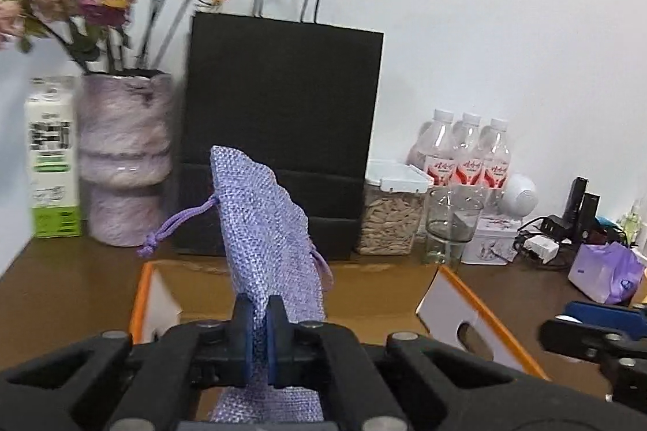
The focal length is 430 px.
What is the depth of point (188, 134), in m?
0.557
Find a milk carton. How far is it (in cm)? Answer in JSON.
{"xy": [53, 164], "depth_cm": 56.5}
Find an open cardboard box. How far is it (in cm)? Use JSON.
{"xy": [374, 297], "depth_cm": 47.1}
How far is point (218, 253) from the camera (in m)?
0.604
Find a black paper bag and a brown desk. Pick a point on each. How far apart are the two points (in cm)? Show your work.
Black paper bag: pixel (281, 135), depth ≈ 56.7 cm
Brown desk: pixel (44, 291), depth ≈ 46.7 cm
Offset across the image ≈ 34.9 cm
Depth offset = 56.7 − 46.7 = 10.0 cm
Straight-line distance = √(offset across the image² + depth offset²) = √(34.9² + 10.0²) = 36.3 cm
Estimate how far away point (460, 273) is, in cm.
60.3
